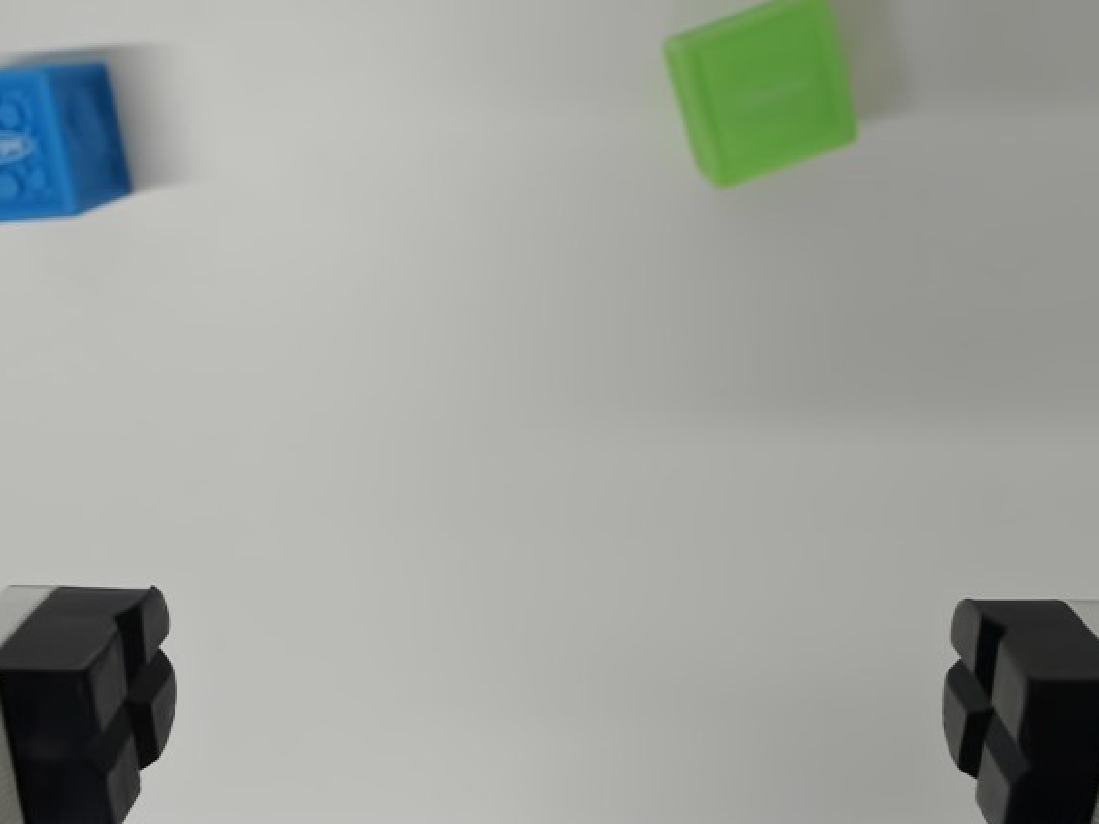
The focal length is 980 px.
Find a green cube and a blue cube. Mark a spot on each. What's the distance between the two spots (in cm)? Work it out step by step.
Green cube: at (762, 84), depth ≈ 35.2 cm
Blue cube: at (32, 135), depth ≈ 35.2 cm
Offset across the image ≈ 26.1 cm
Depth offset = 35.2 − 35.2 = 0.0 cm
Total distance = √(offset across the image² + depth offset²) = √(26.1² + 0.0²) = 26.1 cm
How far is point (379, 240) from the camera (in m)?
0.417
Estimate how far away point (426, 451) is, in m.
0.446
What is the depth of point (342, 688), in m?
0.483
